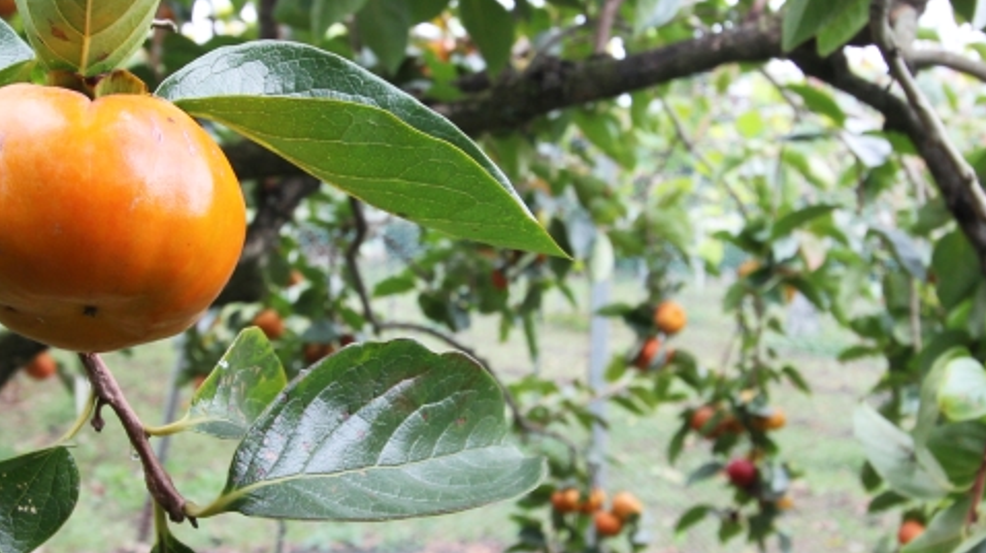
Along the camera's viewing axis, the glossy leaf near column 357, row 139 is 33 cm out.
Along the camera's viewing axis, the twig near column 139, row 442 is 37 cm out.
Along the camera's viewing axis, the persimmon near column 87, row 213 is 33 cm out.
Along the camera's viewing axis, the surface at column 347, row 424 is 40 cm out.
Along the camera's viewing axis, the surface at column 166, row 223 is 34 cm out.
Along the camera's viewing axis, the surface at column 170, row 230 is 35 cm out.
